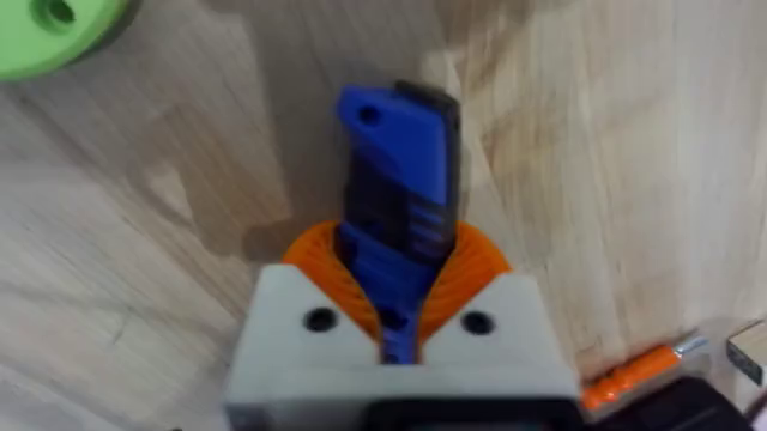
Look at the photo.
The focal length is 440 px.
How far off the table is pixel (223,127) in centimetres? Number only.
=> 0.0
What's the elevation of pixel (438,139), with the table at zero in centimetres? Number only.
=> 5.0
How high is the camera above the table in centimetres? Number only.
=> 16.3
